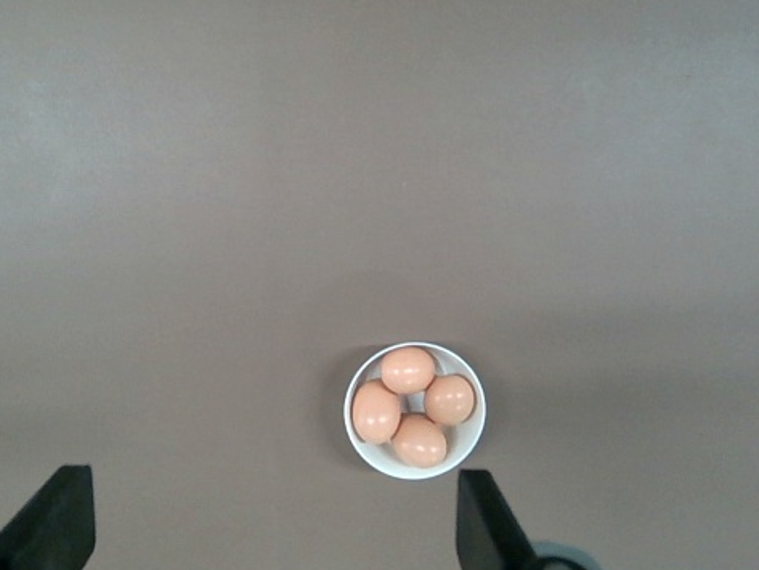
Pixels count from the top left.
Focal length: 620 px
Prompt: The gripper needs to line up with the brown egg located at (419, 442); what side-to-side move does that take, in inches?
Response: right 3.8 in

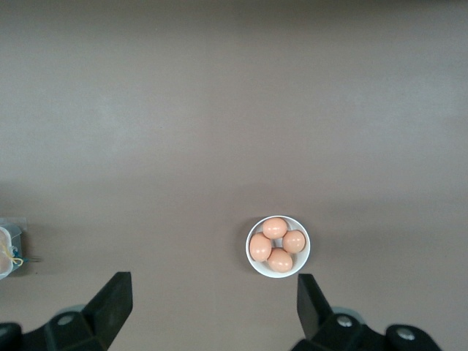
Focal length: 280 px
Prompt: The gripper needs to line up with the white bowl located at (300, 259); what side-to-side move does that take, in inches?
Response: right 5.4 in

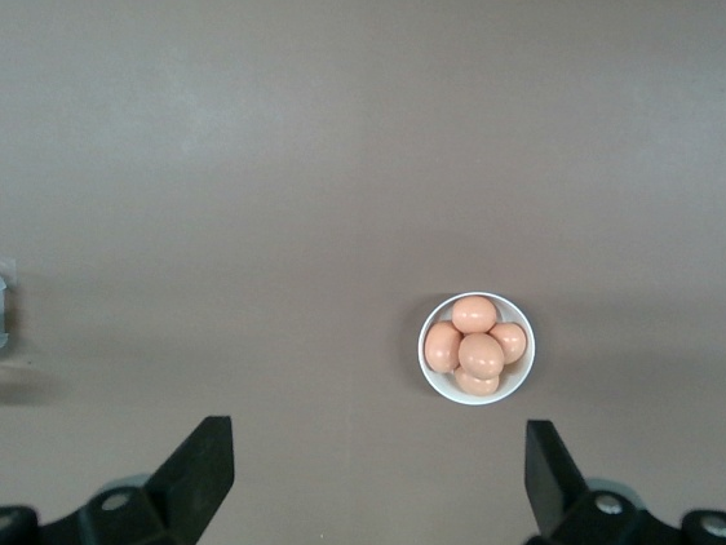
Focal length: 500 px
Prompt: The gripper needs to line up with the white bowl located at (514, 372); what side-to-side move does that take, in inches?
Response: right 4.6 in

